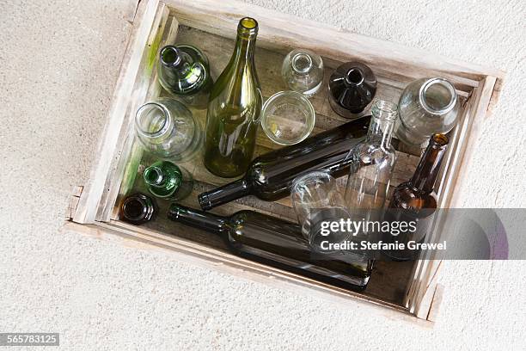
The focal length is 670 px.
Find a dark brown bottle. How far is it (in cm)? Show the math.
Position in the image: (277, 245)
Endpoints: (170, 206), (368, 280)
Apparent size = √((368 − 170)² + (280 − 206)²) = 211 px
Physical size ≈ 28.9 cm
Distance from the camera = focal length × physical size / apparent size = 670 × 28.9 / 211 = 91.8 cm
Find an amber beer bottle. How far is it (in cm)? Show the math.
Position in the image: (416, 200)
Endpoints: (395, 260), (439, 134)
Apparent size = √((439 − 395)² + (260 − 134)²) = 133 px
Physical size ≈ 17.6 cm
Distance from the camera = focal length × physical size / apparent size = 670 × 17.6 / 133 = 88.7 cm
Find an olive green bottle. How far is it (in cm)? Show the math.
Position in the image: (235, 108)
Endpoints: (224, 175), (248, 17)
Apparent size = √((248 − 224)² + (175 − 17)²) = 160 px
Physical size ≈ 22.3 cm
Distance from the camera = focal length × physical size / apparent size = 670 × 22.3 / 160 = 93.4 cm
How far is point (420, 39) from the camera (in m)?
1.075
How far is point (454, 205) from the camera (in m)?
0.847
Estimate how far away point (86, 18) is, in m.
1.091
